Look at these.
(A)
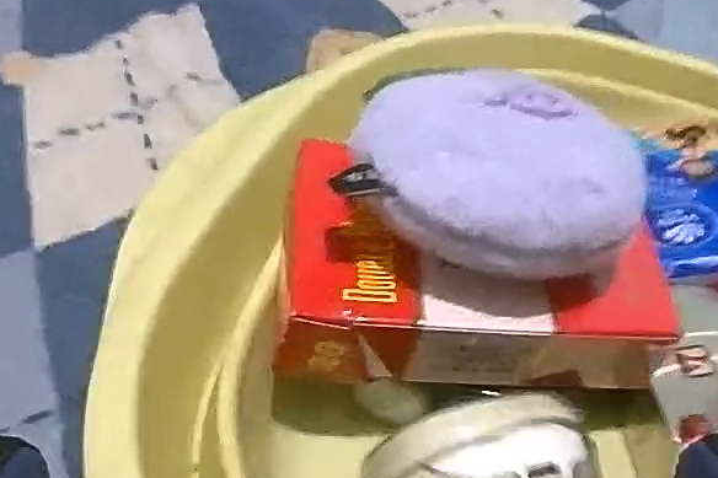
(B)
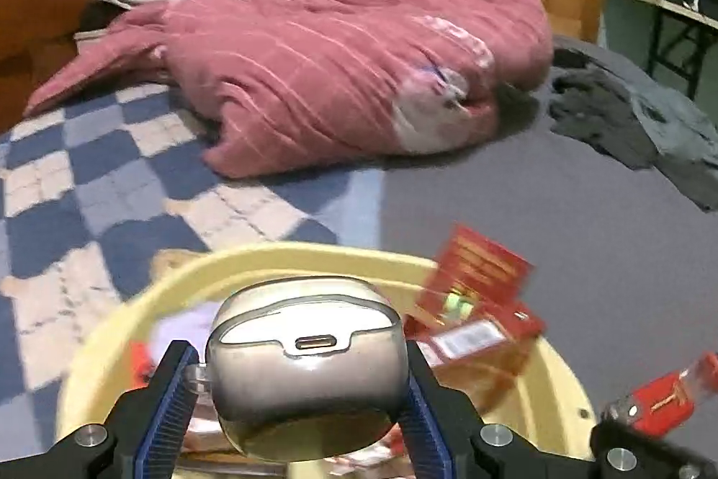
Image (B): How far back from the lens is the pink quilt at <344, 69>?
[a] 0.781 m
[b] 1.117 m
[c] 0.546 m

c

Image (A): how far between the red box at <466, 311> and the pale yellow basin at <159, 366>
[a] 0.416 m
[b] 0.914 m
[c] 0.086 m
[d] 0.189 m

c

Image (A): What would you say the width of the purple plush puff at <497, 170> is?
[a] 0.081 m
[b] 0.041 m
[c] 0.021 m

a

